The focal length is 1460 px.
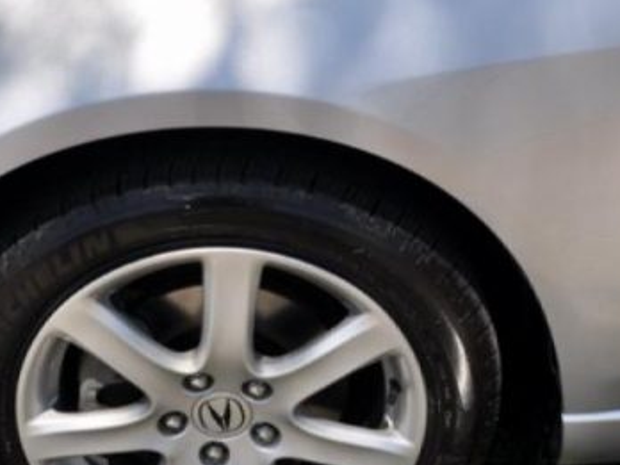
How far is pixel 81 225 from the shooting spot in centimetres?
218

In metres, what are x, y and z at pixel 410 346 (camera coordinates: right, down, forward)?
(0.16, 0.18, 2.28)

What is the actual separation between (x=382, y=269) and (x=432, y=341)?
0.15 metres

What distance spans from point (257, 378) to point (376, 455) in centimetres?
24

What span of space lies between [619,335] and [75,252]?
829mm

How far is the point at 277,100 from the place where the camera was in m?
2.07

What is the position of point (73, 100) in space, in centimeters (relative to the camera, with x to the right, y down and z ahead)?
(-34, -19, 208)

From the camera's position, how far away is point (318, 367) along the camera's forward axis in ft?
7.55

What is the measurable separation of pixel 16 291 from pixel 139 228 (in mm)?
216

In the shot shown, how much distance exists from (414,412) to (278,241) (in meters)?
0.38

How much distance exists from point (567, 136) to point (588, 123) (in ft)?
0.11

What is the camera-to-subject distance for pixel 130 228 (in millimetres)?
2179

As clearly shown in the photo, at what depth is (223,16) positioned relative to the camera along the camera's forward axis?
2089 millimetres

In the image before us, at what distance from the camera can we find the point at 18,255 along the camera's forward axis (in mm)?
2199

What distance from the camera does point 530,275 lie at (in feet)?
7.16

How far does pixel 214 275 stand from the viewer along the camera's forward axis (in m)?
2.23

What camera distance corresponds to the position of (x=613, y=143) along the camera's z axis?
82.2 inches

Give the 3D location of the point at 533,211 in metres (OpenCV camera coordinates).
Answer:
(0.32, -0.03, 2.13)
